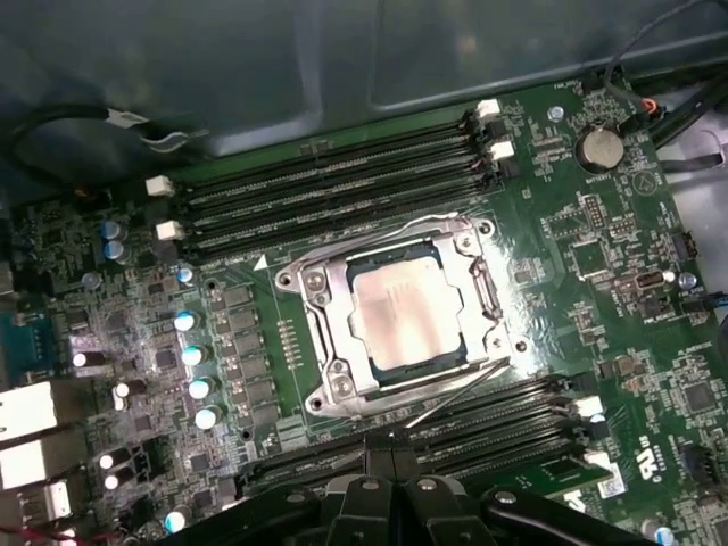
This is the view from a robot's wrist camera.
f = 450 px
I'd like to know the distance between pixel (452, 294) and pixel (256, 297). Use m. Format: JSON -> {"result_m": 0.086}
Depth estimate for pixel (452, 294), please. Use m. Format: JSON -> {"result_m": 0.198}
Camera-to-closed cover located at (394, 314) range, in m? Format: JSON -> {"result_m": 0.194}
